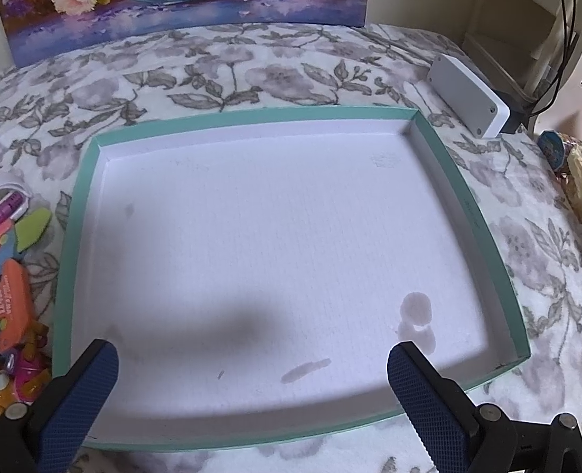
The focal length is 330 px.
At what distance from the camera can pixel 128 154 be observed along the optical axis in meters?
0.244

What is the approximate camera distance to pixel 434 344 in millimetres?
191

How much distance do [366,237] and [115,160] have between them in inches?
8.40

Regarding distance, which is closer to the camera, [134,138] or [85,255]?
[85,255]

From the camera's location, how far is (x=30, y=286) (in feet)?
0.601

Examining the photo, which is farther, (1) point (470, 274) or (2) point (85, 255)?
(1) point (470, 274)

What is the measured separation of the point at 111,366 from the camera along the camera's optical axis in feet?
0.291

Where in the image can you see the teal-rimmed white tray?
(484, 236)

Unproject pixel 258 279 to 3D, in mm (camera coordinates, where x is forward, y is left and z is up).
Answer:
(203, 20, -27)

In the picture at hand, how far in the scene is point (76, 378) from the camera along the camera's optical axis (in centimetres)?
7.0

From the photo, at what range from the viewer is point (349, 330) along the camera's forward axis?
192 millimetres

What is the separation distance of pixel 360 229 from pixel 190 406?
162 mm

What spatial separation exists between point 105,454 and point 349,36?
1.758ft

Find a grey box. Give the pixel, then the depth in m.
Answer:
(469, 102), 0.306 m

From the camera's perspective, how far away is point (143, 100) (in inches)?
11.59

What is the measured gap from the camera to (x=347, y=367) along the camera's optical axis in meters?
0.180

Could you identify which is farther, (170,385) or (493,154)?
(493,154)

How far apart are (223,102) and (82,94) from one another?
0.555 ft

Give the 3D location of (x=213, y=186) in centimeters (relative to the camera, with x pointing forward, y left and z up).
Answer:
(23.7, 5.7, 3.8)
